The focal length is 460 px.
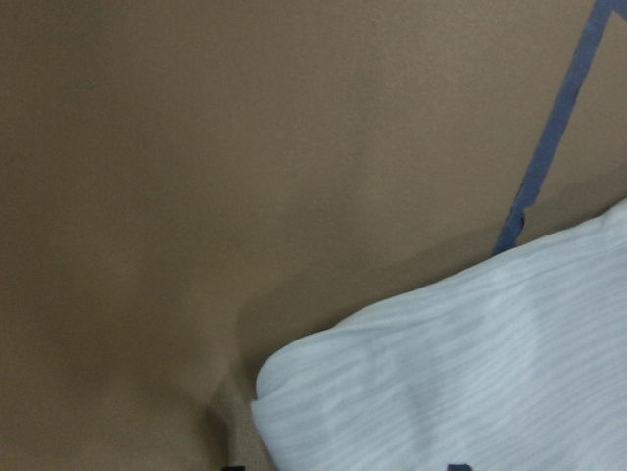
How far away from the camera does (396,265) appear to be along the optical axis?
16.5 cm

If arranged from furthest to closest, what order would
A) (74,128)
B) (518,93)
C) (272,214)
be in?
1. (518,93)
2. (272,214)
3. (74,128)

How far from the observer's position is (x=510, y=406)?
18.0cm

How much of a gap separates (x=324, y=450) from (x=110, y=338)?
75 mm

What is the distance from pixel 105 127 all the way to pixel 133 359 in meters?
0.070

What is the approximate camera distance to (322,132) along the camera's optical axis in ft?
0.504

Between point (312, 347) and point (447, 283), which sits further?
point (447, 283)

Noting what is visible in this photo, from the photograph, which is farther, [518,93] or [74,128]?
[518,93]

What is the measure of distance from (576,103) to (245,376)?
167mm

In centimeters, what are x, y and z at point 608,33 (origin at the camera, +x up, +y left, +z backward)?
(8.3, -12.0, -18.4)

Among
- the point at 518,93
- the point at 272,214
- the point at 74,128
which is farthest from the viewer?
the point at 518,93

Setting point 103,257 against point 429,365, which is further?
point 429,365

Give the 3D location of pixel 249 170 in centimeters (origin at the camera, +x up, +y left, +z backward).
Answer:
(2.2, 2.1, -14.7)

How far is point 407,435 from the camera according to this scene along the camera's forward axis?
16.1 cm

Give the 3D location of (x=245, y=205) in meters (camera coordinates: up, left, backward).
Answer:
(0.011, 0.022, -0.147)

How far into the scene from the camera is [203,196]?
0.143m

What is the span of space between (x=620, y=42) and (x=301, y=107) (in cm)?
13.9

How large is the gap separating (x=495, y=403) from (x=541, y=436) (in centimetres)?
3.0

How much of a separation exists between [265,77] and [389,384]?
111 millimetres

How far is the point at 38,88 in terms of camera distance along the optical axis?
12.7 centimetres

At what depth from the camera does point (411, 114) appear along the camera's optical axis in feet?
0.536

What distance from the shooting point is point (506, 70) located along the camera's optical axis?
0.174 m

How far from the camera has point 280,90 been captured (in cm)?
14.9
